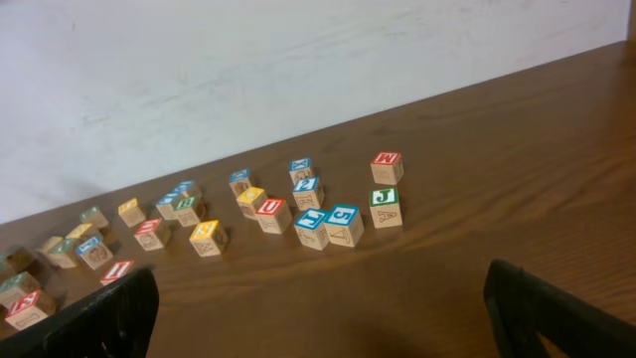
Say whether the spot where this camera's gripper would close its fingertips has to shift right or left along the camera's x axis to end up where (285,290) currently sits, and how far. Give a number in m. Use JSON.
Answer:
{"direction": "left", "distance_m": 0.029}

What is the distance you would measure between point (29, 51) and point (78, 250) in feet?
1.159

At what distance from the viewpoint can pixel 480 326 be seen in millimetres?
235

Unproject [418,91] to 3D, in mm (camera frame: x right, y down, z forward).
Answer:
(195, -161, 603)

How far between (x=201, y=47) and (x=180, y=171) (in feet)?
0.814

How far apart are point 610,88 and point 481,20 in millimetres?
219

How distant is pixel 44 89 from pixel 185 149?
25.2 cm

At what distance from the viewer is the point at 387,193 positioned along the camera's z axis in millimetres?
347

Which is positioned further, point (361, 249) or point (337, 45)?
point (337, 45)

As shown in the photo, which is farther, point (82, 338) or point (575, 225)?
point (575, 225)

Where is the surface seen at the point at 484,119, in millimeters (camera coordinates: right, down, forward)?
(255, -87, 483)

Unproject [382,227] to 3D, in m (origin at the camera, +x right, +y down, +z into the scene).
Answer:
(0.073, 0.054, 0.350)

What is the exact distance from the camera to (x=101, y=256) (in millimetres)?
444

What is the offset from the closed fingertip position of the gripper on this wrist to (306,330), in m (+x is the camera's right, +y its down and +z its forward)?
(-0.007, 0.095, 0.179)

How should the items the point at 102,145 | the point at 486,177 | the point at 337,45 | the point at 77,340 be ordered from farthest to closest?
1. the point at 102,145
2. the point at 337,45
3. the point at 486,177
4. the point at 77,340

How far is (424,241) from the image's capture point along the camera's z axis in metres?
0.318

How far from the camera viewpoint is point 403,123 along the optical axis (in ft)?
1.779

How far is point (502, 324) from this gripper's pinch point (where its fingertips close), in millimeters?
52

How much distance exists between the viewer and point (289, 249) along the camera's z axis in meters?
0.365

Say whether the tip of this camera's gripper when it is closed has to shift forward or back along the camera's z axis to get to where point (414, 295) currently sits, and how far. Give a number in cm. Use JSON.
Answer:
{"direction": "forward", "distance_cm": 17.7}

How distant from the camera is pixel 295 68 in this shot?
56.6 cm

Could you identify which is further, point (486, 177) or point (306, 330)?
point (486, 177)

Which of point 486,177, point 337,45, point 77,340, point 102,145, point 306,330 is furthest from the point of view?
point 102,145

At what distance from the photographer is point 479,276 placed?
0.882ft

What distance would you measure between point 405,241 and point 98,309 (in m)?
0.291

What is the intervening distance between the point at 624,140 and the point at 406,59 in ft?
1.079

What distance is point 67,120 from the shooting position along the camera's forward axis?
589 millimetres
